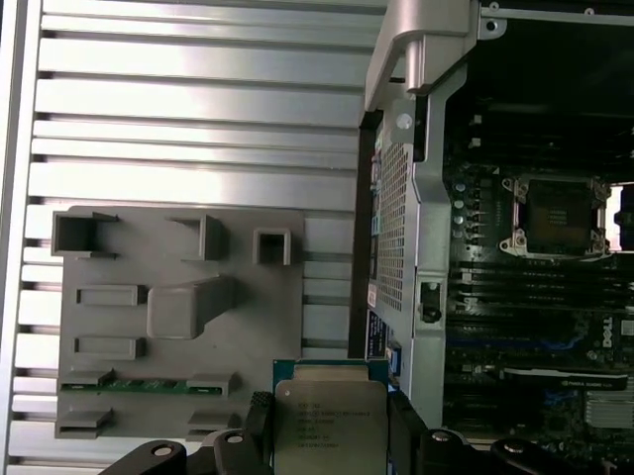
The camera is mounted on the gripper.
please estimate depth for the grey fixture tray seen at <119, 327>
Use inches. About 13.8 in.
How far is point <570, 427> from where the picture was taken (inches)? About 13.4 in.
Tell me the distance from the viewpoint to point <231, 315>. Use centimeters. About 35.4 cm.
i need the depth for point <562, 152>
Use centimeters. About 34.8 cm.
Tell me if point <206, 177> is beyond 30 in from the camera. No.
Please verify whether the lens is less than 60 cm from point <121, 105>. Yes.
